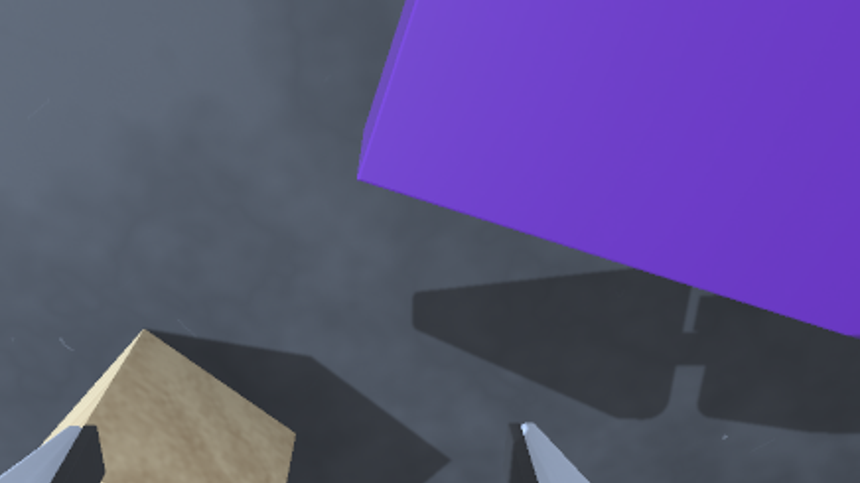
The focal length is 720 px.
Q1. For the fingers to point straight at the block at (722, 121), how much horizontal and vertical travel is needed (cm)? Return JSON. Positive means right and up.
A1. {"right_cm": 7, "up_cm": 5}

Q2. For the fingers to point straight at the spot at pixel (561, 77), how much horizontal and vertical travel is needed (cm)? Return JSON. Count right and up as positive.
A2. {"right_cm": 4, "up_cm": 5}

Q3. Sideways move to line up with the spot at pixel (111, 300), please. Use cm. Return JSON. Use signs: + is right.
A3. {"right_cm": -5}

